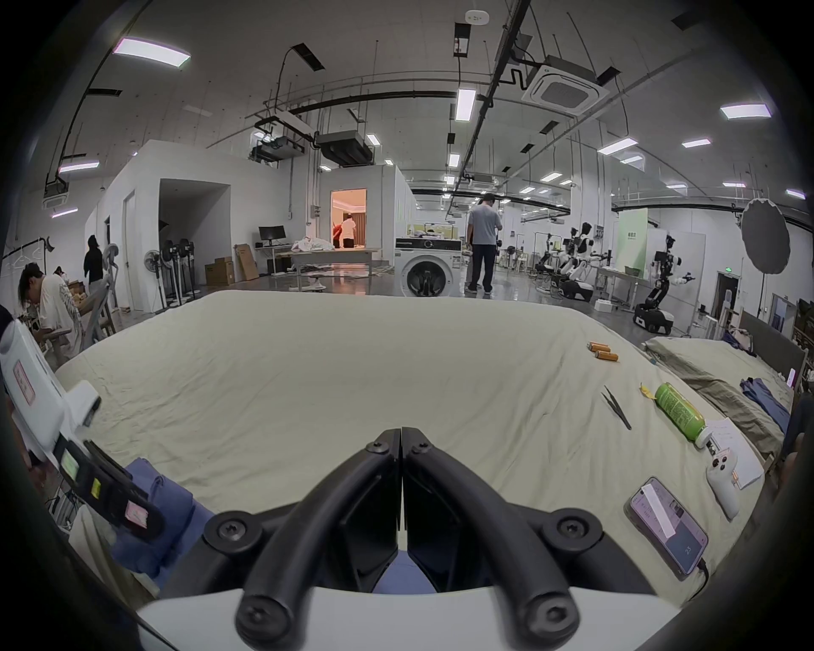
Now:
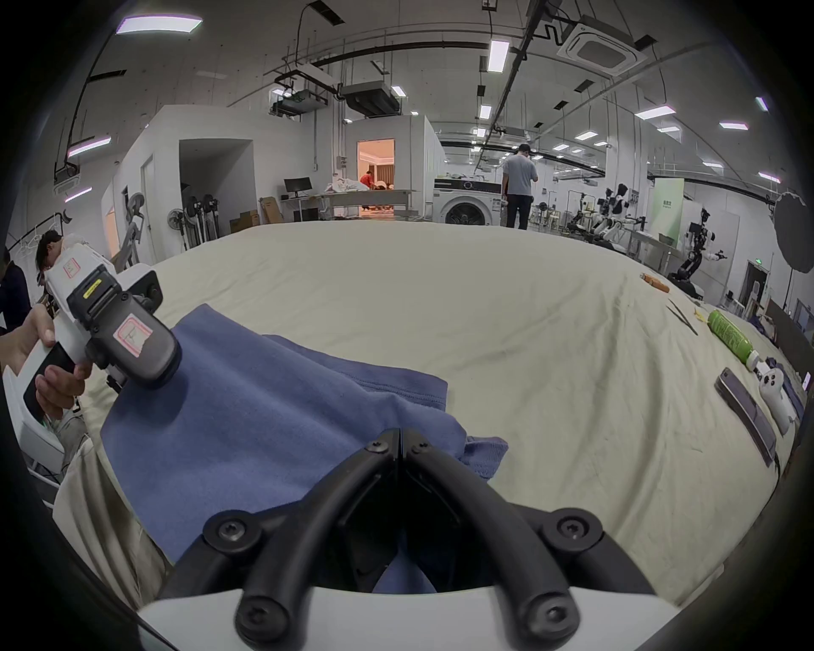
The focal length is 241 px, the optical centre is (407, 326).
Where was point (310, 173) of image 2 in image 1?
[284, 221]
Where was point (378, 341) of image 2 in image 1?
[278, 480]
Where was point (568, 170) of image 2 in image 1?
[536, 211]
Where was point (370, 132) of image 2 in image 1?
[344, 181]
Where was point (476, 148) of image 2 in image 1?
[446, 194]
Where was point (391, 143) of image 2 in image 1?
[364, 193]
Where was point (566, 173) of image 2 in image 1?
[533, 214]
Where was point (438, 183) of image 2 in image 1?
[399, 243]
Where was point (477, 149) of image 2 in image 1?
[447, 196]
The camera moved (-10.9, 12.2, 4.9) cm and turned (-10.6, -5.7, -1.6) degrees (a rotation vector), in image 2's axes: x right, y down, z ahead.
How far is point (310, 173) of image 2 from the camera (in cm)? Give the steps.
Same point in image 1: (284, 221)
Lens distortion: too large to triangulate
Depth by eye ≈ 555.5 cm
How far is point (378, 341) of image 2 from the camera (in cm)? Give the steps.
Same point in image 1: (278, 480)
Lens distortion: too large to triangulate
Depth by eye ≈ 21.9 cm
